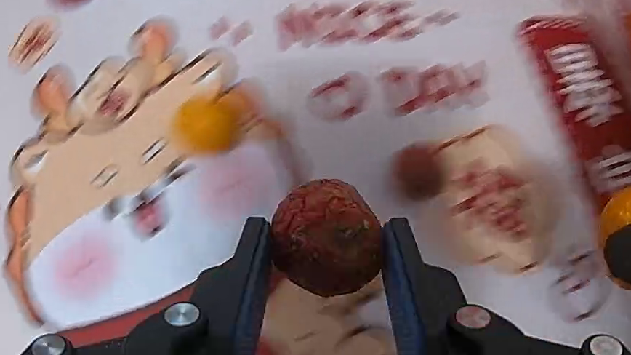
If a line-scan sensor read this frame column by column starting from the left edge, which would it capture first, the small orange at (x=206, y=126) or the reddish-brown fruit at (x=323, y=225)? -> the small orange
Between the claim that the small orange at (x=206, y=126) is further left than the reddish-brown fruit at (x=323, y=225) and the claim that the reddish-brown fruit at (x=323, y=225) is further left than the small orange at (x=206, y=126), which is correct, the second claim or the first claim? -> the first claim
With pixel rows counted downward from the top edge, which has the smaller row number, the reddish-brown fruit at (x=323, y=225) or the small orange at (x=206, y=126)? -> the small orange
